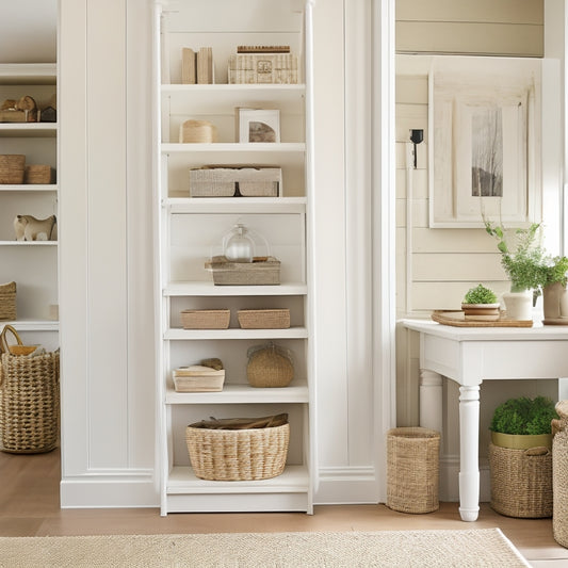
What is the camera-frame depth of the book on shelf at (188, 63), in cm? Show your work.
Opposite edges: (189, 48), (188, 84)
Actual span across the line of sight ≈ 15.5 cm
Apparent span = √((189 − 188)² + (84 − 48)²) = 36 px
Focal length ≈ 780 px
Depth = focal length × actual span ÷ apparent span = 780 × 15.5 ÷ 36 = 335.8 cm
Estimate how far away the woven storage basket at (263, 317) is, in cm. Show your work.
Opposite edges: (237, 319), (290, 319)
Actual span across the line of sight ≈ 22.3 cm
Apparent span = 290 − 237 = 53 px
Depth = focal length × actual span ÷ apparent span = 780 × 22.3 ÷ 53 = 328.2 cm
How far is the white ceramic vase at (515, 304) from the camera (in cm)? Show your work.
Opposite edges: (517, 292), (517, 320)
Actual span across the line of sight ≈ 12.0 cm
Apparent span = 320 − 292 = 28 px
Depth = focal length × actual span ÷ apparent span = 780 × 12.0 ÷ 28 = 334.3 cm
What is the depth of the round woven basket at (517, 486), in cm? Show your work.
Opposite edges: (521, 449), (521, 518)
Actual span across the line of sight ≈ 27.8 cm
Apparent span = 518 − 449 = 69 px
Depth = focal length × actual span ÷ apparent span = 780 × 27.8 ÷ 69 = 314.3 cm
